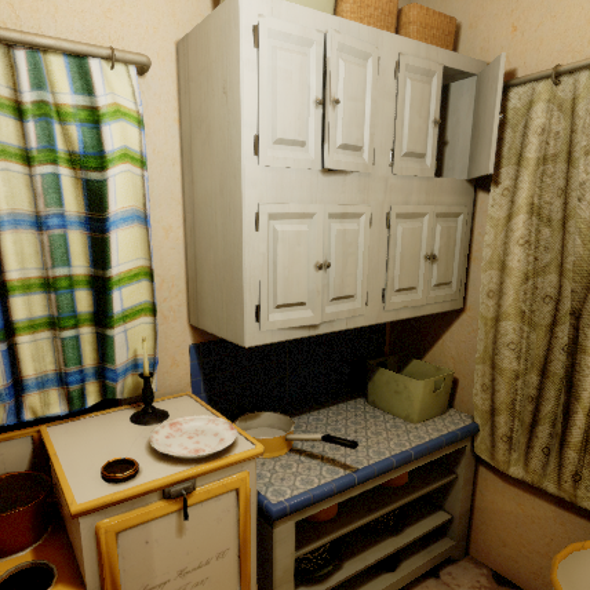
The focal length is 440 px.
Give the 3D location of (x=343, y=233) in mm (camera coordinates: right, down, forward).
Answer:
(174, -229, 1745)

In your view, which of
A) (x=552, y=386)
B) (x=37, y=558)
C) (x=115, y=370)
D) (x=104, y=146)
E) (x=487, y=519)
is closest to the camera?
(x=37, y=558)

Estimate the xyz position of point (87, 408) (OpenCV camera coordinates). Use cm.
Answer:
(-87, 47, 171)

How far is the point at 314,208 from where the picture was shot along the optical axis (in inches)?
63.9

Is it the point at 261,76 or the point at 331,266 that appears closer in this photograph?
the point at 261,76

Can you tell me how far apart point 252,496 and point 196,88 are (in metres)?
1.48

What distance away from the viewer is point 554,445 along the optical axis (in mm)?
2002

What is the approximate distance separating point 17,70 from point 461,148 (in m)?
1.86

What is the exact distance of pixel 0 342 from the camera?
4.72 feet

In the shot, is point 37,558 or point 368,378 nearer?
point 37,558

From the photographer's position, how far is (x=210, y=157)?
1.62 metres

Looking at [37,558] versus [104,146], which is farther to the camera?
[104,146]

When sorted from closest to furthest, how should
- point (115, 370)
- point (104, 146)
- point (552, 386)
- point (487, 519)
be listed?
point (104, 146) < point (115, 370) < point (552, 386) < point (487, 519)

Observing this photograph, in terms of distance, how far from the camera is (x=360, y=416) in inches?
89.6

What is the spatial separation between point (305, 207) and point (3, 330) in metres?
1.14

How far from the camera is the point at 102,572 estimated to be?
1135 millimetres

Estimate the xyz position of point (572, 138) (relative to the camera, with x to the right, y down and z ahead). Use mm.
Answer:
(1061, -598, 1910)

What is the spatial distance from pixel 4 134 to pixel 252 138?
0.80m

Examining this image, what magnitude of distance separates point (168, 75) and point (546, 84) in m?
1.48

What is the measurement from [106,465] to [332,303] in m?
1.01

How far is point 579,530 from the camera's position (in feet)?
6.66

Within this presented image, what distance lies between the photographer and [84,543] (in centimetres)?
111

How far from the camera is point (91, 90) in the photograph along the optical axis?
1.48m
